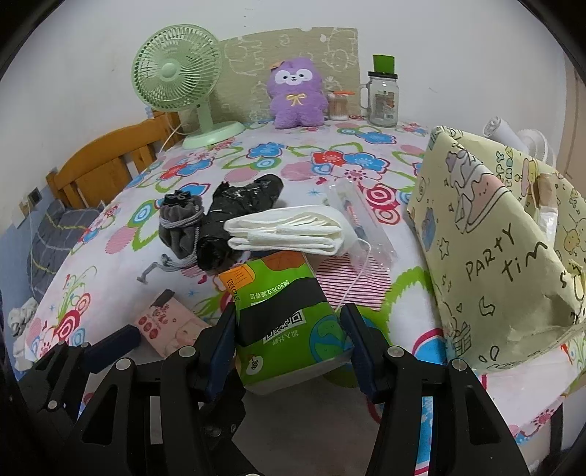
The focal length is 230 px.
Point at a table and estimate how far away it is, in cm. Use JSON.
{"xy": [121, 264], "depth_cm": 20.6}
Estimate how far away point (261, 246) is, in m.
0.13
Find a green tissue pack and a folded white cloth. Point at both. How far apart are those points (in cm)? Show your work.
Green tissue pack: pixel (284, 322), depth ≈ 10.0 cm
Folded white cloth: pixel (289, 234), depth ≈ 12.8 cm
Difference in the image plane ≈ 4.2 cm
Depth difference = 12.8 - 10.0 = 2.8 cm
Straight-line distance = √(difference in the image plane² + depth difference²) = √(4.2² + 2.8²) = 5.0 cm
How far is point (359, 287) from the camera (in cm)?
15.7
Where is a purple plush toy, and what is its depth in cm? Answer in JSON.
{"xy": [296, 95], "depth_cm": 43.2}
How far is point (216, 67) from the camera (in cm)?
33.2
